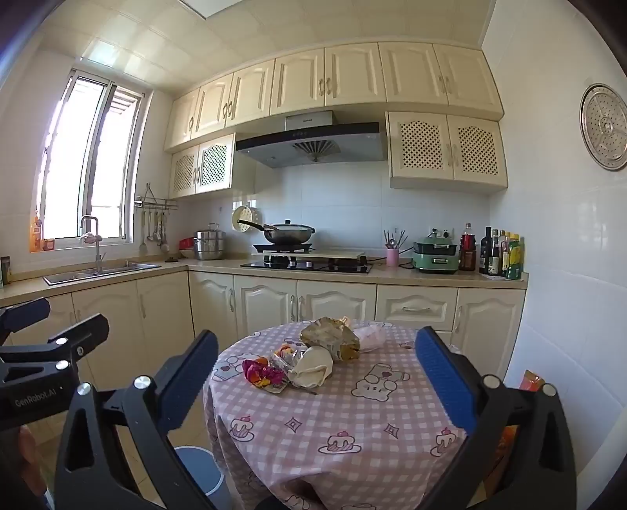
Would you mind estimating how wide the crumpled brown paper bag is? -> 6.6 centimeters
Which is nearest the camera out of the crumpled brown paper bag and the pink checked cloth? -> the pink checked cloth
